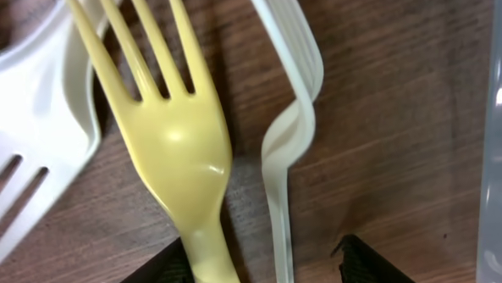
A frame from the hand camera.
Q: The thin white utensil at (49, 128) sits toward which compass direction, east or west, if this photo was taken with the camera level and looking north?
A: West.
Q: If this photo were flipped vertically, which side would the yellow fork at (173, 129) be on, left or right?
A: Left.
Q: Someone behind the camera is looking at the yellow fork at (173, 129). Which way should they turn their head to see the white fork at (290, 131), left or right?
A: Right.
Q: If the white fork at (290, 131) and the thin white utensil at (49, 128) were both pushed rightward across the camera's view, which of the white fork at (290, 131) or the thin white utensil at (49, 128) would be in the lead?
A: The white fork.
